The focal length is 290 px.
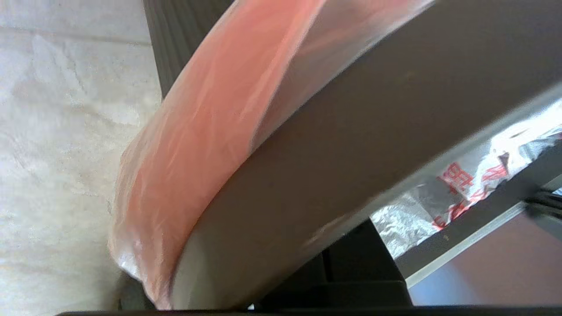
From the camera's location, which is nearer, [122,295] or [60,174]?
[60,174]

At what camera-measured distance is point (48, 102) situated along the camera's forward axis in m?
0.288

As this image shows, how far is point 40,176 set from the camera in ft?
1.138

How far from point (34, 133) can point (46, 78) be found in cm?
7.2

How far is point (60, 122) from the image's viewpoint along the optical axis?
309mm

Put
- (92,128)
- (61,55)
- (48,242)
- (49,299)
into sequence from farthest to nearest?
1. (49,299)
2. (48,242)
3. (92,128)
4. (61,55)

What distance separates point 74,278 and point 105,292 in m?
0.112

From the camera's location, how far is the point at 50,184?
36.2 centimetres

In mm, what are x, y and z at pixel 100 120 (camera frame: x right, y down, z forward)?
(-208, -48, 328)

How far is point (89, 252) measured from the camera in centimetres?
49.9

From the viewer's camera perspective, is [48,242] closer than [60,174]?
No

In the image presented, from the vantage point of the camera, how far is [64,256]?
477mm

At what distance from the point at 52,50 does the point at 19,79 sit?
43 millimetres

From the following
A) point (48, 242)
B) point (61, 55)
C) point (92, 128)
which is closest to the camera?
point (61, 55)

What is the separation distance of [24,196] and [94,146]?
0.375 feet

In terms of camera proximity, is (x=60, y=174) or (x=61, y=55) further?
(x=60, y=174)

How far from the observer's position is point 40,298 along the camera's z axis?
0.537 meters

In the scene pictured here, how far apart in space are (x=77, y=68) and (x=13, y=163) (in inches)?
5.80

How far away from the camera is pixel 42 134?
1.020 ft

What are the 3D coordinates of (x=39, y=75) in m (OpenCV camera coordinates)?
(-0.226, -0.082, 0.267)

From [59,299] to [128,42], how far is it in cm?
56.7

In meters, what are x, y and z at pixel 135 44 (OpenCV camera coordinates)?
(-0.145, -0.117, 0.283)

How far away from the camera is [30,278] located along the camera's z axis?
19.03 inches
